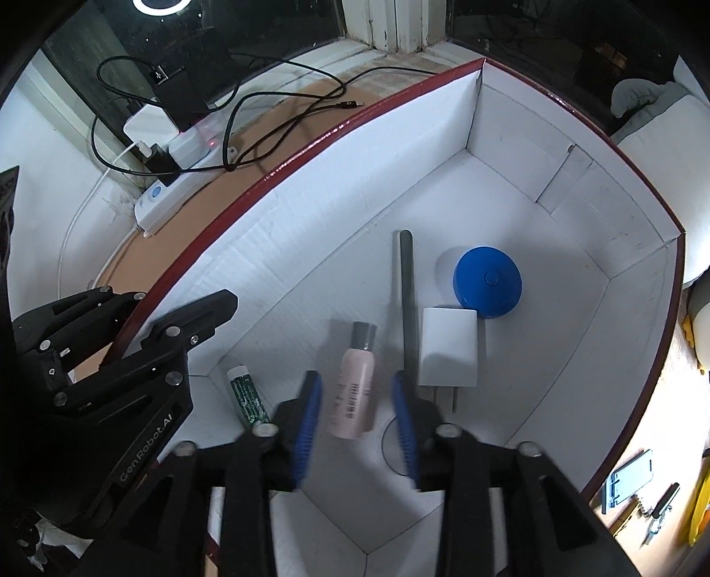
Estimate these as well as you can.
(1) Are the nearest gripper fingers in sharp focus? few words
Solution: No, they're blurry
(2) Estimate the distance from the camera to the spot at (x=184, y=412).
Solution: 8.4 cm
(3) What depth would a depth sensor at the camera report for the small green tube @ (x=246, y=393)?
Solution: 16.7 cm
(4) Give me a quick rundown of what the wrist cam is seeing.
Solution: A black gripper with blue-tipped fingers is reaching into a white-walled box with a dark red rim that holds a handful of small items. Outside the box there's a power strip with black cables on one side and a pale cushion-like shape on the other.
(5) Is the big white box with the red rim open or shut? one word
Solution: Open
